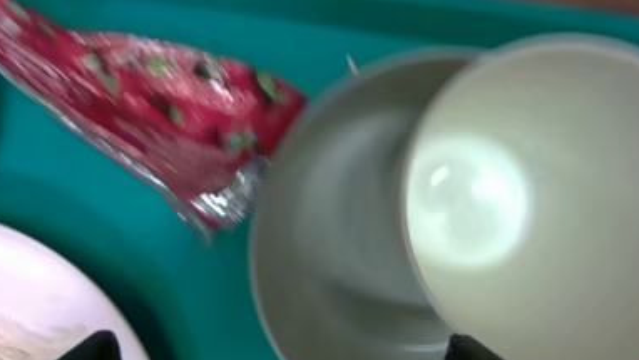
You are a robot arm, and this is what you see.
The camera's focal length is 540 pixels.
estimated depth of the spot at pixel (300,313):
19.6 centimeters.
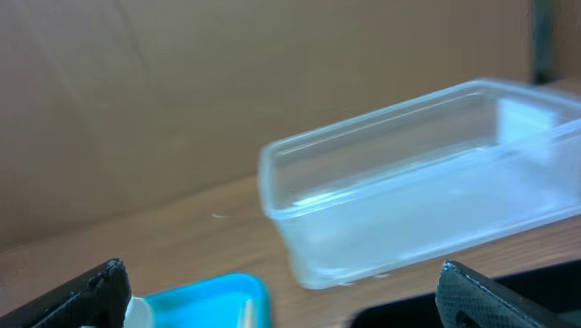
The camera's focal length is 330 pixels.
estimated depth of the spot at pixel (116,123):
58.1 centimeters.
